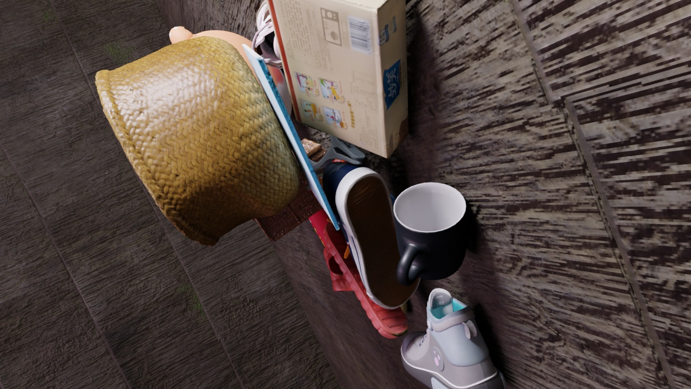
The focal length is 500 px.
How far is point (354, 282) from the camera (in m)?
0.854
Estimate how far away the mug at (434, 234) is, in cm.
59.7
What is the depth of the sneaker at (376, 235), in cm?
78.6
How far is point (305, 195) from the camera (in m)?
0.944
